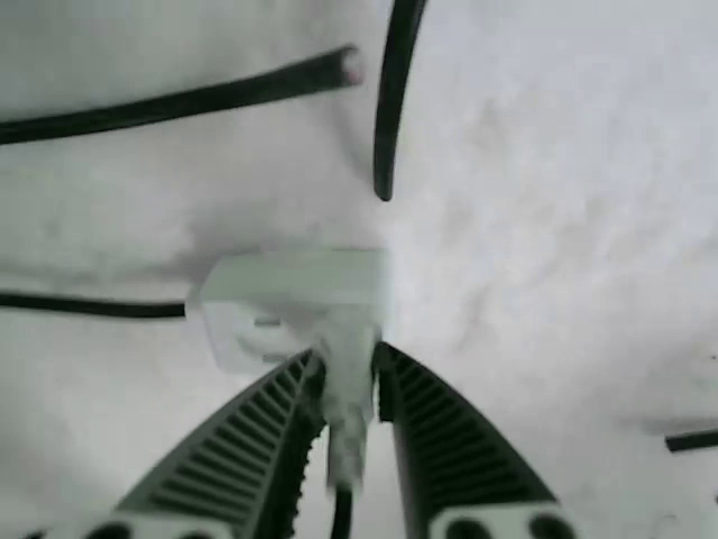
### Can you estimate how far the surface at 429,78 is from the surface at 540,344? Reply in plain English.
3.2 inches or so.

### What distance is the surface at 692,108 from the camera at? Reply in plain English.
It's 3.7 inches away.

### Please give distance of the surface at 461,514 from the surface at 310,500. Reply in plain English.
I'd say 6.6 inches.

### In this image, which is closer: the surface at 461,514 or the surface at 381,376? Reply in plain English.
The surface at 461,514 is closest.

